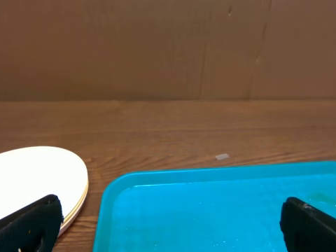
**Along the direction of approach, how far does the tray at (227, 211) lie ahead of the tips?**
Approx. 15.0 cm.

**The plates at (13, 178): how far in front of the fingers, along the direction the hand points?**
18.9 cm along the approach axis.

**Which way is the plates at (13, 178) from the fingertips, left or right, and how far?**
Best guess: 22.9 cm to the left.

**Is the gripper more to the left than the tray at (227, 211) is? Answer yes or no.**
yes

